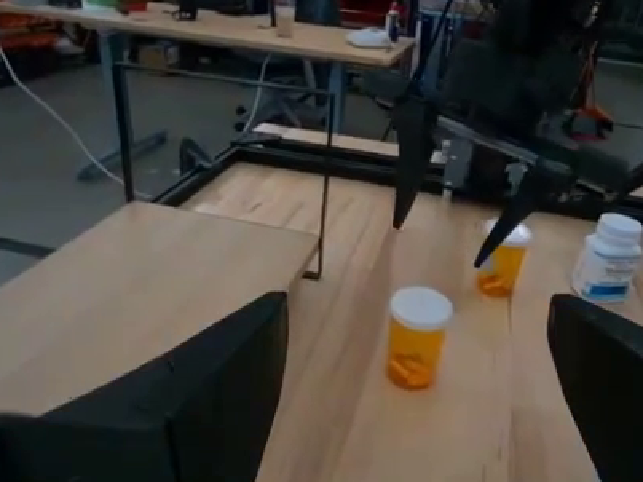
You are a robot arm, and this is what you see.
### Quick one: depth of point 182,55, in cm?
394.6

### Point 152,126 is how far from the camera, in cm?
317.1

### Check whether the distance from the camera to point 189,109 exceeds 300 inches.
nope

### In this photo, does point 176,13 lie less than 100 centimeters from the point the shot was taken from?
nope

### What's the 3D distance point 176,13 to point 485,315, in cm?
249.5

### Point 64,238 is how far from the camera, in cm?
219.0

